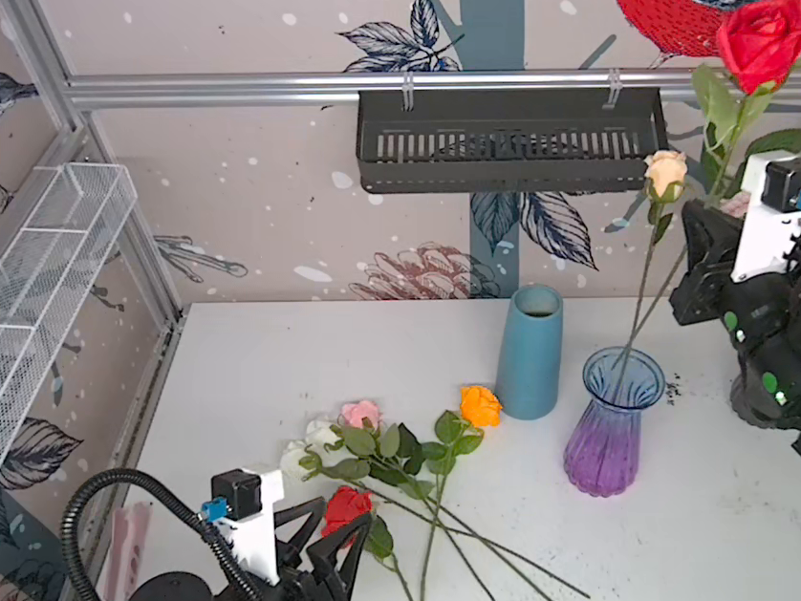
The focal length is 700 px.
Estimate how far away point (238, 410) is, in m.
1.095
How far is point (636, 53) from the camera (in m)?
0.964
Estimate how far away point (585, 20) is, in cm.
93.3
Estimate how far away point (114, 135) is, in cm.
104.0
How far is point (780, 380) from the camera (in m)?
0.499
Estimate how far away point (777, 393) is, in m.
0.503
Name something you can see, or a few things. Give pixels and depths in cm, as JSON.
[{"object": "black hanging basket shelf", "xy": [480, 137], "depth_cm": 110.3}]
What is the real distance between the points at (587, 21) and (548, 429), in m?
0.582
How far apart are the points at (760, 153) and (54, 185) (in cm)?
85.1
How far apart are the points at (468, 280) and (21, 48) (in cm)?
73.2
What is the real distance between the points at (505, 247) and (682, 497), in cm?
51.5
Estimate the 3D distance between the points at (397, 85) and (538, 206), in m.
0.329
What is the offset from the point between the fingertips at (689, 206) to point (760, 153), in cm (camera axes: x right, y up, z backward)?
1.6, 1.4, 10.8
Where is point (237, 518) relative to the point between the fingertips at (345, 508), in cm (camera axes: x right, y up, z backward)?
-6.2, 1.7, 11.7
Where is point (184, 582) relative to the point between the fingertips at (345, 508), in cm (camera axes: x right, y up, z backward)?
-8.1, -1.6, 16.9
